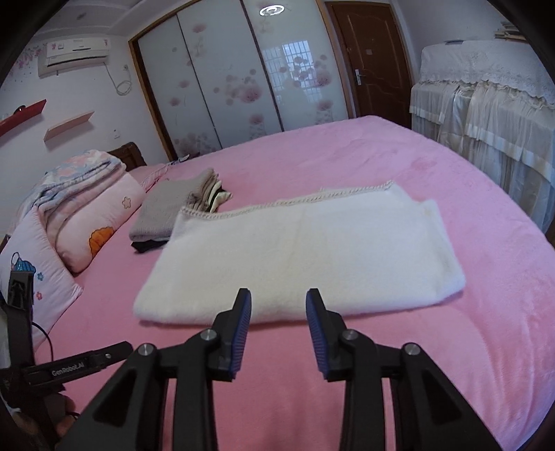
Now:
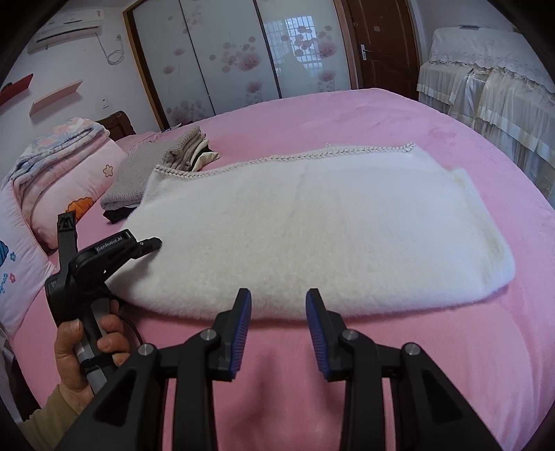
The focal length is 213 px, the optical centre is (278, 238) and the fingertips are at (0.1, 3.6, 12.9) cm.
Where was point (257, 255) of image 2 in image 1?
[266, 284]
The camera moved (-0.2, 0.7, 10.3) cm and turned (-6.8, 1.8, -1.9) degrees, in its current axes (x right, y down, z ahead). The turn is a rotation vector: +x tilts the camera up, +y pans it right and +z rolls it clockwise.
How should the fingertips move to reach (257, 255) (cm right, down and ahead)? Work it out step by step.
In image 1: (266, 284)
Lens distortion: small
With the camera's turn undone = (266, 284) rotated by (6.8, -1.8, 1.9) degrees = (258, 258)
Shift in y = 258 - 255 = 3 px, too small to triangulate
Depth by eye ≈ 21.0 cm
Right of the camera = (x - centre x) × depth / focal length = (257 - 278) × 21.0 / 213 = -2.1 cm
Down from the camera = (y - centre y) × depth / focal length = (255 - 238) × 21.0 / 213 = 1.7 cm
Offset = (right, down, depth) - fingertips = (-2.1, 1.7, 21.0) - (0.1, 3.6, 12.9) = (-2.2, -1.9, 8.1) cm
Would the fingertips close on that exact spot? no
